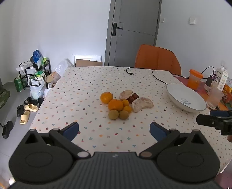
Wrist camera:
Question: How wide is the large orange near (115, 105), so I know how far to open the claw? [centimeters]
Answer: About 2.9cm

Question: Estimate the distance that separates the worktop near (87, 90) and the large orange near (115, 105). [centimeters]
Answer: About 15.4cm

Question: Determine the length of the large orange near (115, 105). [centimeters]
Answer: About 4.3cm

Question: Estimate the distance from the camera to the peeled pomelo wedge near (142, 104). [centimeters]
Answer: About 34.1cm

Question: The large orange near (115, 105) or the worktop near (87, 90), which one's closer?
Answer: The large orange

